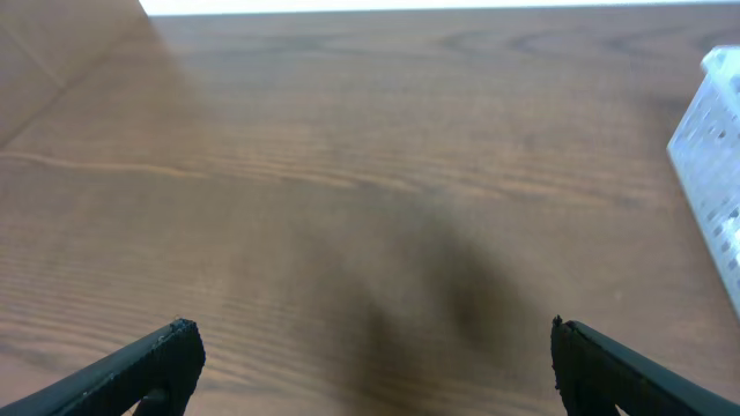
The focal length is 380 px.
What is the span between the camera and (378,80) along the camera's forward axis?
17.80 inches

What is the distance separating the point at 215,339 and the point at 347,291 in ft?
0.34

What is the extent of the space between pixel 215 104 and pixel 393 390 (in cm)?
38.6

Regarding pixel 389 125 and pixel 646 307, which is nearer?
pixel 646 307

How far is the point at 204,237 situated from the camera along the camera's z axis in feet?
1.10

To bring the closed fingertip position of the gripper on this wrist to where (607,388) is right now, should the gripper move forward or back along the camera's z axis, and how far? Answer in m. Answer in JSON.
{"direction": "back", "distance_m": 0.021}

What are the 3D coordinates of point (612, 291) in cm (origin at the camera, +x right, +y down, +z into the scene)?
(17.2, 6.0, 26.8)

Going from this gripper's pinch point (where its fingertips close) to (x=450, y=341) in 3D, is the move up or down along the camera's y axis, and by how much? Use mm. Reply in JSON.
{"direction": "down", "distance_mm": 58}

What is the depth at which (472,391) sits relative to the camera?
0.787ft

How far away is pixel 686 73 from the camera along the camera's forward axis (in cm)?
40.0

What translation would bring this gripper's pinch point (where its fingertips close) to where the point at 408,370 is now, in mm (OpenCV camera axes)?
(25, 75, 156)

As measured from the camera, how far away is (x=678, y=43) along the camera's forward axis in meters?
0.43

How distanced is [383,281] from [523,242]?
116 mm

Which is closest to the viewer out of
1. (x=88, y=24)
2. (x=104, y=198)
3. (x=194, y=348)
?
(x=194, y=348)

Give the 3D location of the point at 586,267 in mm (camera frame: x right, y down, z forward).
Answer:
(161, 44, 281)

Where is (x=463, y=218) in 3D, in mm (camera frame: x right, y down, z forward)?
(76, 9, 319)

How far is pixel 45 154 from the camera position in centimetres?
43.6

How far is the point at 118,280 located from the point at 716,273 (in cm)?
46.9

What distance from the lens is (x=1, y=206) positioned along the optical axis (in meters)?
0.39

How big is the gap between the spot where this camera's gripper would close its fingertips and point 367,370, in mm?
176

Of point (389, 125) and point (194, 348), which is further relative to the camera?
point (389, 125)

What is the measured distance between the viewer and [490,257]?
0.967ft

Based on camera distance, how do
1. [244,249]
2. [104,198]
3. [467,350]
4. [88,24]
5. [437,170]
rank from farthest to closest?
1. [88,24]
2. [104,198]
3. [437,170]
4. [244,249]
5. [467,350]

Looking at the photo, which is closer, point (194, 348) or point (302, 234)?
point (194, 348)

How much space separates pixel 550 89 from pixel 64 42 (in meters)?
0.64

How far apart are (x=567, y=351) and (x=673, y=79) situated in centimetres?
44.7

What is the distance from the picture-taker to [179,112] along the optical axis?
45.7cm
